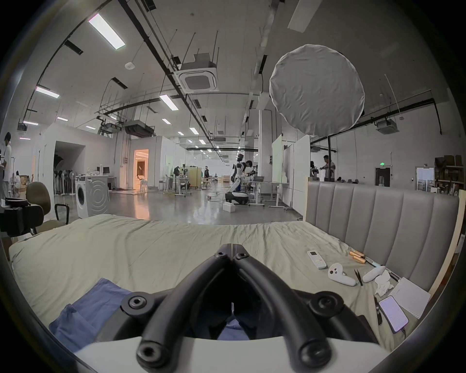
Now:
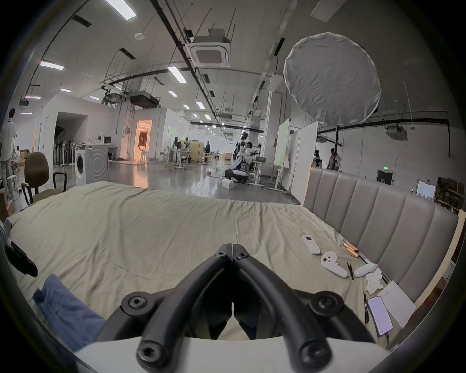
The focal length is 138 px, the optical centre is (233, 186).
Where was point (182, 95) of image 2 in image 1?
[176, 122]
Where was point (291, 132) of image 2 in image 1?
[285, 147]
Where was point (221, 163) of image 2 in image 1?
[220, 186]
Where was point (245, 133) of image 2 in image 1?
[241, 154]
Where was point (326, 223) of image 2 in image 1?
[330, 234]
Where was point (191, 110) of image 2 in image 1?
[185, 136]
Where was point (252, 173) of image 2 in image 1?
[252, 193]
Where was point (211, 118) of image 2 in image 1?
[206, 143]
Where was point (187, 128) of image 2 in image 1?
[183, 154]
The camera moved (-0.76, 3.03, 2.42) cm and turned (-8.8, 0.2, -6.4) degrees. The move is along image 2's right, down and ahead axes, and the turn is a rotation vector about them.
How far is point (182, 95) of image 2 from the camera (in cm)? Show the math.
Match in image 1: (176, 122)
Lens distortion: too large to triangulate
Depth ≈ 618.7 cm
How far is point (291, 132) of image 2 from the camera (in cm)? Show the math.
Match in image 1: (285, 147)
Lens distortion: too large to triangulate
Depth ≈ 393.0 cm
